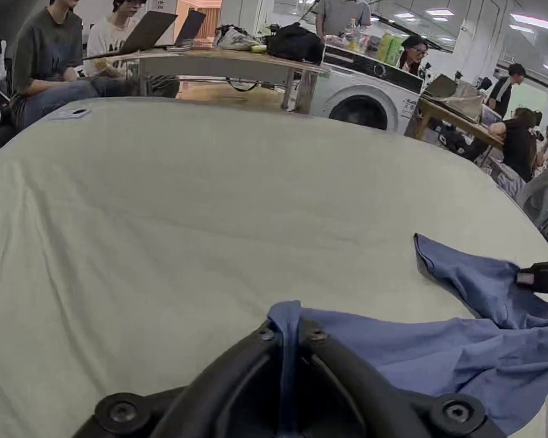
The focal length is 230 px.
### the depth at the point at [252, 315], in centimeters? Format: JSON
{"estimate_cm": 21.5}

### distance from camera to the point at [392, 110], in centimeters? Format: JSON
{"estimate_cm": 104.4}

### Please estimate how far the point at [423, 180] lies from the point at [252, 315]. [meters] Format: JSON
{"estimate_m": 0.559}

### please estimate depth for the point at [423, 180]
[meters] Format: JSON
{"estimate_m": 0.527}

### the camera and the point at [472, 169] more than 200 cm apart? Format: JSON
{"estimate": false}

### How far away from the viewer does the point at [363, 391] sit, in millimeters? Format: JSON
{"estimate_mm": 55}

